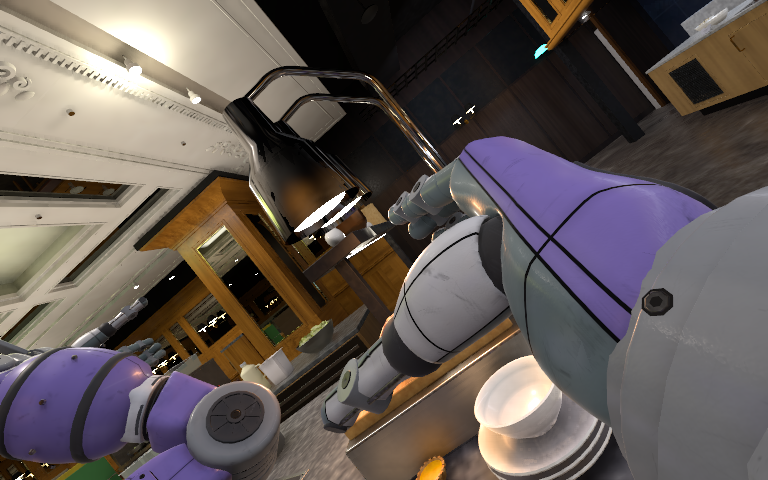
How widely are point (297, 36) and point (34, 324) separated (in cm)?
476.0

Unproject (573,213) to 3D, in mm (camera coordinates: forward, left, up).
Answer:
(67, -37, 5)

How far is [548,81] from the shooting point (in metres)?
6.092

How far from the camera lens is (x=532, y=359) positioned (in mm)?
465

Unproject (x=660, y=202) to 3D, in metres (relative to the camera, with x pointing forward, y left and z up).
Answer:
(0.061, -0.049, 0.007)

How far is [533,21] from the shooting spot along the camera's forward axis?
16.652 feet

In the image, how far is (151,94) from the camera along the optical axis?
241.0cm

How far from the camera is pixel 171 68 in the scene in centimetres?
242.6

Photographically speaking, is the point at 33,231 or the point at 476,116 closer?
the point at 33,231

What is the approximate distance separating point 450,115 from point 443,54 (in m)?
1.102

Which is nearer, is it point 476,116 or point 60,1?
point 60,1

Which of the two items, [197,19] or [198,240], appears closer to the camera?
[197,19]

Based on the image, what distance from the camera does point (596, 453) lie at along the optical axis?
354 millimetres

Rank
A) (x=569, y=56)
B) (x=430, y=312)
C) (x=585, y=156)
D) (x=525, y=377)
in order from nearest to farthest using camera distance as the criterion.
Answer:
1. (x=430, y=312)
2. (x=525, y=377)
3. (x=569, y=56)
4. (x=585, y=156)

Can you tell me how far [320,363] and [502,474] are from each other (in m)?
1.827

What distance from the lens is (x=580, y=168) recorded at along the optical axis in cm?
8.6

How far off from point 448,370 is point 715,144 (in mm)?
3856

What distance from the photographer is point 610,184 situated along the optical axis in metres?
0.069

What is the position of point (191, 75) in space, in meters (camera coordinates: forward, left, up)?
(2.531, 1.418, 1.212)

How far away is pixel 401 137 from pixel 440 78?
1267 millimetres

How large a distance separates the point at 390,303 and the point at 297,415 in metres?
5.401

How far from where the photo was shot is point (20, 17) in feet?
5.212

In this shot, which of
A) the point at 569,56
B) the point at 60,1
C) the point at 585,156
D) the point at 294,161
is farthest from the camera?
the point at 585,156
